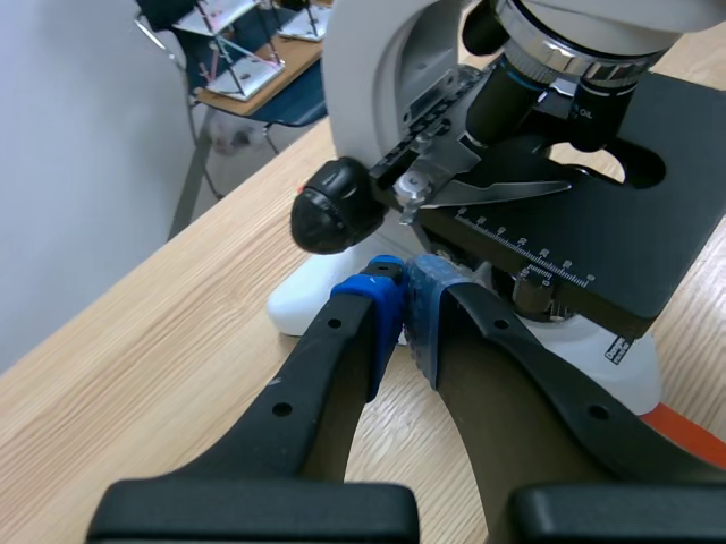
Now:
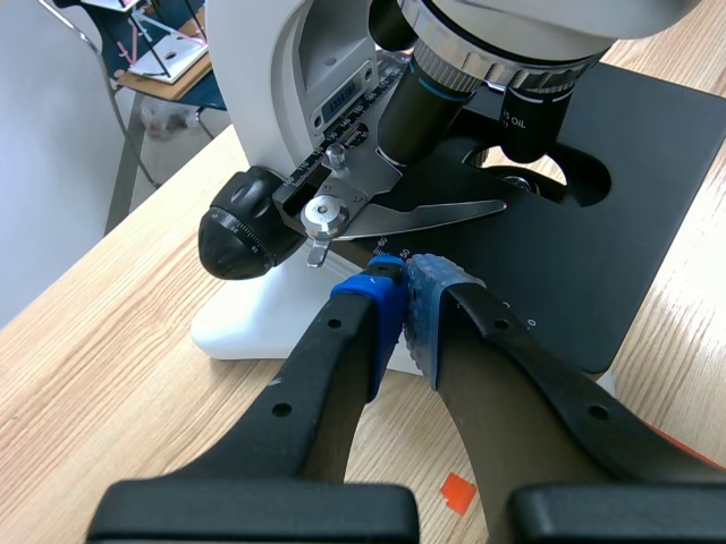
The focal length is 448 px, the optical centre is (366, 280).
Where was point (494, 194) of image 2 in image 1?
[560, 176]
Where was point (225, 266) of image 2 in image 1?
[313, 239]
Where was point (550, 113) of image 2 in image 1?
[614, 106]
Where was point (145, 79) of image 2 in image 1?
[221, 97]
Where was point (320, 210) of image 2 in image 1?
[412, 181]
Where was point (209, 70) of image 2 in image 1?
[281, 89]
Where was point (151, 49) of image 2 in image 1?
[229, 69]
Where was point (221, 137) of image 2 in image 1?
[297, 144]
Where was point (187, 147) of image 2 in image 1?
[249, 162]
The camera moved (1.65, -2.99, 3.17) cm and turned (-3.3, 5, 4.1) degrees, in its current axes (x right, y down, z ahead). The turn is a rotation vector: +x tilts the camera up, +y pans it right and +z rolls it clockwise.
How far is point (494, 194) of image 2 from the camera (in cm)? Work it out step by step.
In image 1: (560, 176)
Lens distortion: small
Without the rotation = (560, 176) rotated by (3.3, -5, -4.1) degrees = (509, 140)
Disparity in y = 140 - 194 = -54 px
Pixels from centre = 140 - 280 = -140 px
Depth = (focal length * move down - pixels from centre * move ahead) / disparity = (448 * (-2.99) - (-140) * 3.17) / (-54) = (-1339.52 - (-443.8)) / (-54) = -895.72 / (-54) = 16.6 cm
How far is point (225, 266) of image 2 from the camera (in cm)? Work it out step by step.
In image 1: (313, 239)
Lens distortion: small
Without the rotation = (313, 239) rotated by (3.3, -5, -4.1) degrees = (269, 217)
Disparity in y = 217 - 266 = -49 px
Pixels from centre = 217 - 280 = -63 px
Depth = (focal length * move down - pixels from centre * move ahead) / disparity = (448 * (-2.99) - (-63) * 3.17) / (-49) = (-1339.52 - (-199.71)) / (-49) = -1139.81 / (-49) = 23.3 cm
